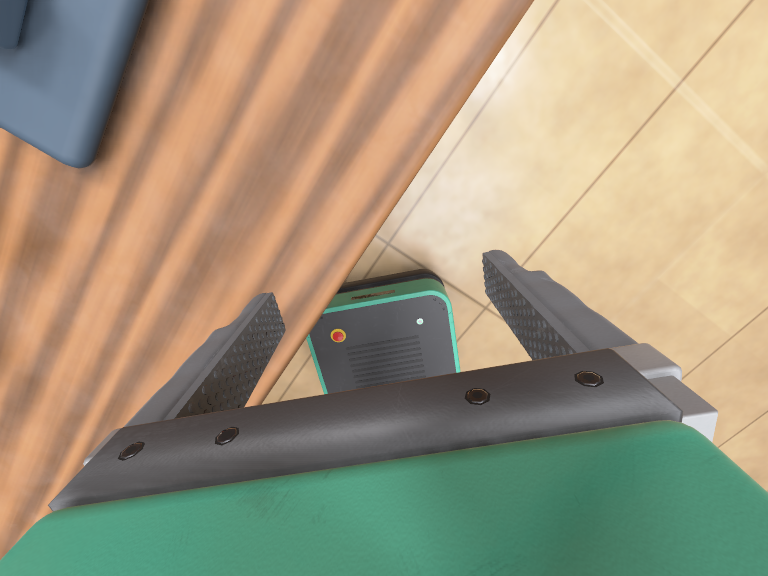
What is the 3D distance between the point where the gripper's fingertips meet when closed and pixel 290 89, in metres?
0.236

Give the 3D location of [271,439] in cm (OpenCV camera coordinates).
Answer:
(-2.2, 2.9, 6.7)

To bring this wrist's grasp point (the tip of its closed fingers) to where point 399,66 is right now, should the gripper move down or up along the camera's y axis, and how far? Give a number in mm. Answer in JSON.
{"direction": "up", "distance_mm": 198}

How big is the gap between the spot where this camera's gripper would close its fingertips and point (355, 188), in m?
0.191

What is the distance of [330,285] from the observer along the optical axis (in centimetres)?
38.4

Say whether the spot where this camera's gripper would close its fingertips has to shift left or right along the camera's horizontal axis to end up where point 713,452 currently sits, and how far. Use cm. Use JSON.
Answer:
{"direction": "right", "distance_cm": 4.7}

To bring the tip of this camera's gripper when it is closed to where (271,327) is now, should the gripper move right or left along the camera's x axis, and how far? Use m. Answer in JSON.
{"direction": "left", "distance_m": 0.054}

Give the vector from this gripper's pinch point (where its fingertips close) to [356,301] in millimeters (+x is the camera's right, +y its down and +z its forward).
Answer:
(-82, 39, 875)

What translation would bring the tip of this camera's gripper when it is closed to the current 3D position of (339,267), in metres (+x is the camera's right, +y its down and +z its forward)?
(-0.046, -0.025, 0.191)

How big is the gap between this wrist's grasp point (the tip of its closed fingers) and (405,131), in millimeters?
206

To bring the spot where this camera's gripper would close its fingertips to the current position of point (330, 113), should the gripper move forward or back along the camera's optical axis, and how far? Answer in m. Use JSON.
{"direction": "forward", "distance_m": 0.135}

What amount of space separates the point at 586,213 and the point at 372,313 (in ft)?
2.684

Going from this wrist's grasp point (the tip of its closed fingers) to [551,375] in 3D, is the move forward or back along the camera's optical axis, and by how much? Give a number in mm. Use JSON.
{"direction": "back", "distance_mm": 118}

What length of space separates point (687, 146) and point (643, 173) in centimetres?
14.4

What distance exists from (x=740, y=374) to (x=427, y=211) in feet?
4.910

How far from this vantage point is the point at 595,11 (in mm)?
985

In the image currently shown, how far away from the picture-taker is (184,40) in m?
0.299

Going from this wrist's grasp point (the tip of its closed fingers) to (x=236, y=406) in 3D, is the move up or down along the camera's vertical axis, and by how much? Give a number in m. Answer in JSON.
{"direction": "down", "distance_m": 0.042}

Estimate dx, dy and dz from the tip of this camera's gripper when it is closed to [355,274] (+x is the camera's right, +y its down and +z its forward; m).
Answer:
(-0.103, -0.052, 1.097)

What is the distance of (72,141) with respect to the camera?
30.3 cm
